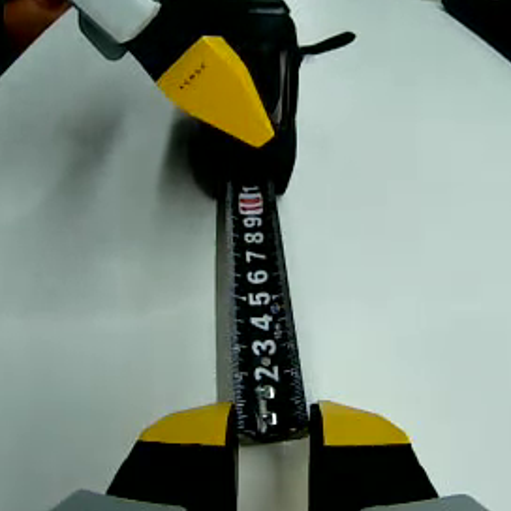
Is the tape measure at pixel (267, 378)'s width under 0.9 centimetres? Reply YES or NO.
NO

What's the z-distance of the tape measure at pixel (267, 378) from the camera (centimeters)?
12

